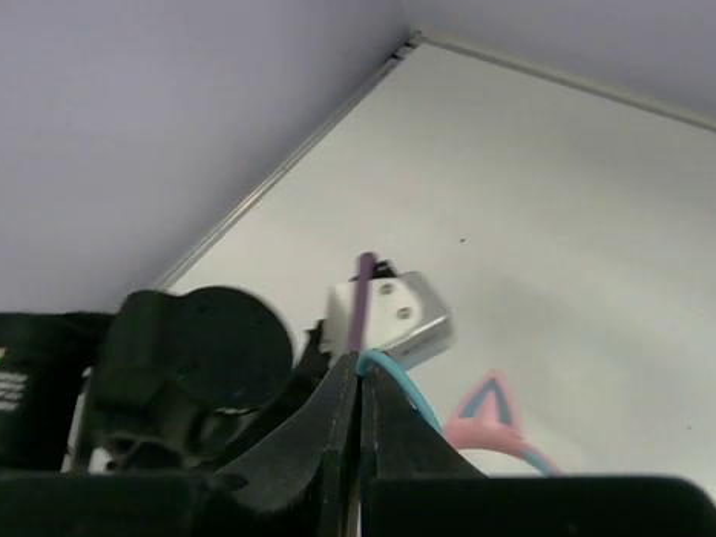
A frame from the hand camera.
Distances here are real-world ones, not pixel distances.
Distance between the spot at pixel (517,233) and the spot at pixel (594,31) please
0.255 m
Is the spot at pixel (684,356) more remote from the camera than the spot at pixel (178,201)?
no
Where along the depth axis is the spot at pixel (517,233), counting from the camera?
0.639 m
